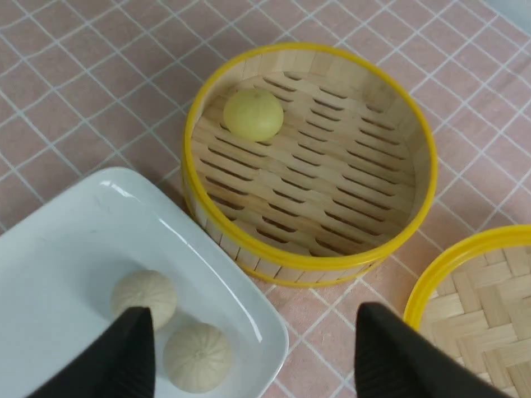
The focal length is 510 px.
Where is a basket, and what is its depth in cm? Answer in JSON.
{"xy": [310, 199], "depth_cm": 46.6}
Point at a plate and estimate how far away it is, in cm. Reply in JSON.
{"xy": [13, 314], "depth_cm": 42.2}
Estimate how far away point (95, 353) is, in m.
0.092
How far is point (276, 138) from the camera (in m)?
0.490
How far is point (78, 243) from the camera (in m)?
0.452
